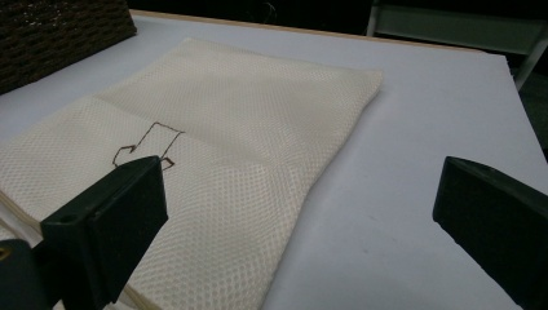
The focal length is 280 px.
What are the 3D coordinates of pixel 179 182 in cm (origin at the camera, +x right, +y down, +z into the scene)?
(-7.3, 2.2, 21.7)

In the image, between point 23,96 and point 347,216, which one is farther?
point 23,96

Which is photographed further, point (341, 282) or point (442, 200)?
point (341, 282)

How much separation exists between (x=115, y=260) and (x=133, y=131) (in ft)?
0.730

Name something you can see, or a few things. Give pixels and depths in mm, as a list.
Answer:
- cream bag (259, 129): 263 mm

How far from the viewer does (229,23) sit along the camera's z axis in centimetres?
50.6

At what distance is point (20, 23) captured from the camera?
1.130ft

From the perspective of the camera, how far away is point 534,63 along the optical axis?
1.250 meters

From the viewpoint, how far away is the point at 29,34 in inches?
13.95

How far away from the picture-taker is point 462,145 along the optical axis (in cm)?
23.9

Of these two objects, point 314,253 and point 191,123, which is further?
point 191,123

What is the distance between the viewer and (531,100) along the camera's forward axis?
1.407 m

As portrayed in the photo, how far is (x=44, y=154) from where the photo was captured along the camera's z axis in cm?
24.7

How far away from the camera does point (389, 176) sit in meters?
0.218

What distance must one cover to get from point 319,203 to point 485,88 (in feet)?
0.826

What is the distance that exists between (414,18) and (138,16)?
1361mm

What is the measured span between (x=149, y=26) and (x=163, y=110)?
12.37 inches

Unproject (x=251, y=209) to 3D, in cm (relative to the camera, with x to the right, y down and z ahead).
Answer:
(-1.5, 3.8, 19.5)
